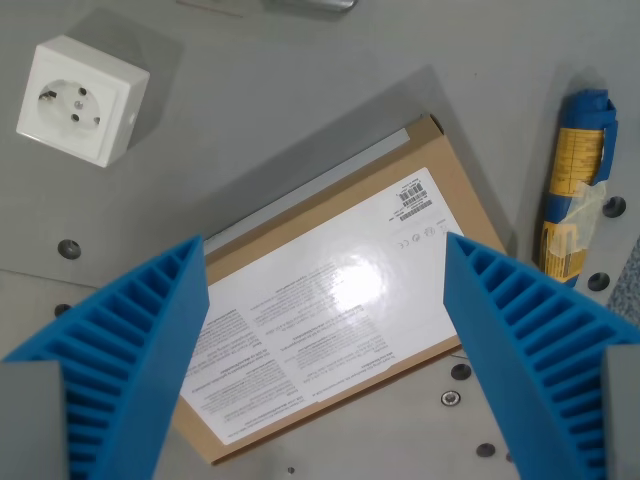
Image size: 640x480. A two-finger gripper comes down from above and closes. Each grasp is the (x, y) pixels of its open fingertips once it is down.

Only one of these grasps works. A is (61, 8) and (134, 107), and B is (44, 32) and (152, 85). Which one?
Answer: B

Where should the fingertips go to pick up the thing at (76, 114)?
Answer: [[25, 75], [146, 126]]

